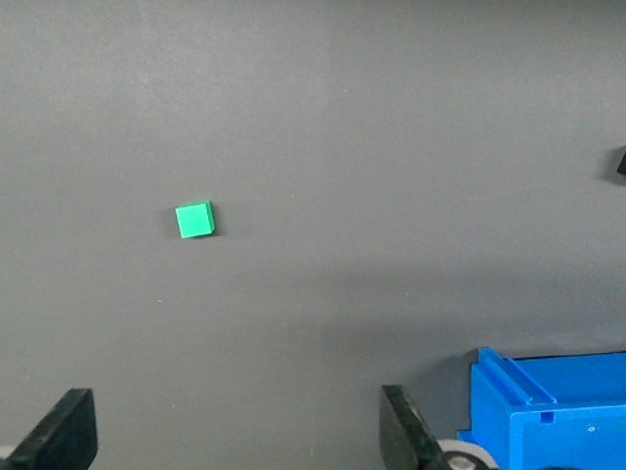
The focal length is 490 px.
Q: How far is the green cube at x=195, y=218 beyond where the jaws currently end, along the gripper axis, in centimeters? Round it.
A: 40
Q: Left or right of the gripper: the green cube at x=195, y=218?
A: left
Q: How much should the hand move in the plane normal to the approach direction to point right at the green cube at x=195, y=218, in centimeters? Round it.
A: left by 8; up by 5
